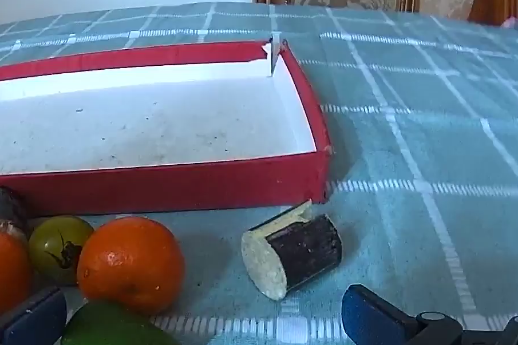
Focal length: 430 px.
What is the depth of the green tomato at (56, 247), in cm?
19.2
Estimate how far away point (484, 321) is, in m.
0.16
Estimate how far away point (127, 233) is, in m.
0.17
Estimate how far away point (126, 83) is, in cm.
37.1
